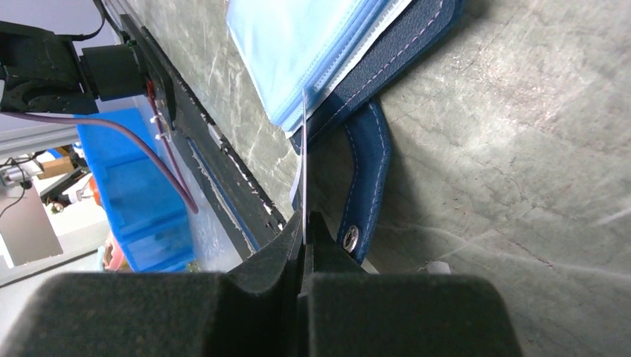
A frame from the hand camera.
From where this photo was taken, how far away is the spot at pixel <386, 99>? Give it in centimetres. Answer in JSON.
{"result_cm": 10.2}
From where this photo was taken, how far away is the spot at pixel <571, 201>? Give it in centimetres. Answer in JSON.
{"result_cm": 6.8}
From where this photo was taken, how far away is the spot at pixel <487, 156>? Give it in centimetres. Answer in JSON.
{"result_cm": 8.1}
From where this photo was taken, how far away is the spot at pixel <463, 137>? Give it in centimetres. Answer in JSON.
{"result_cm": 8.4}
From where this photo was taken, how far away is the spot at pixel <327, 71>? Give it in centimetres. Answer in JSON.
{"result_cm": 10.7}
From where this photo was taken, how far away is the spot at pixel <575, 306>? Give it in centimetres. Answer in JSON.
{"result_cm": 7.4}
